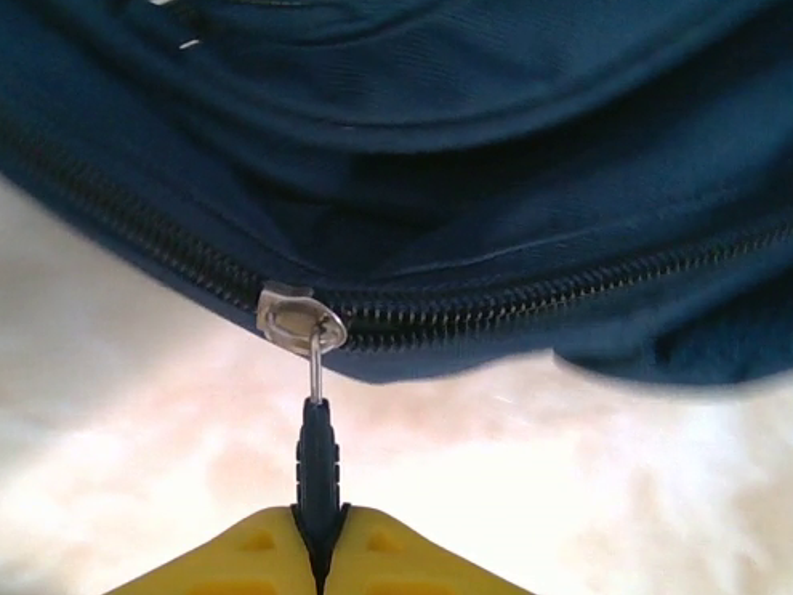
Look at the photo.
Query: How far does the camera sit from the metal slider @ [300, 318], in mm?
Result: I'd estimate 105 mm.
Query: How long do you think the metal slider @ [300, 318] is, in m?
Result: Roughly 0.016 m.
